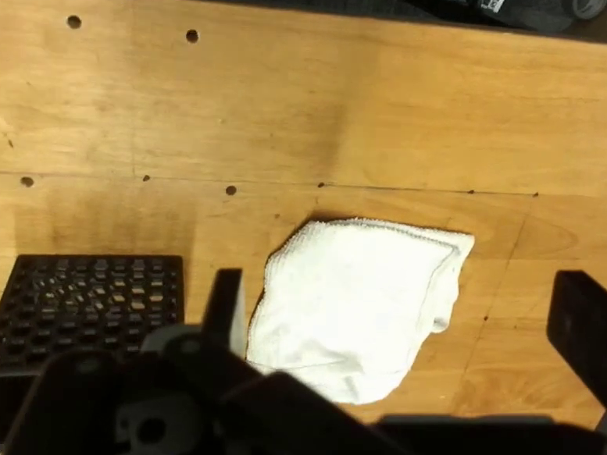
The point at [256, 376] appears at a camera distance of 10cm.
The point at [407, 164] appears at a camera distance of 50cm.
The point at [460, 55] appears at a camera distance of 46cm.
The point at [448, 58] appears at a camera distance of 46cm.
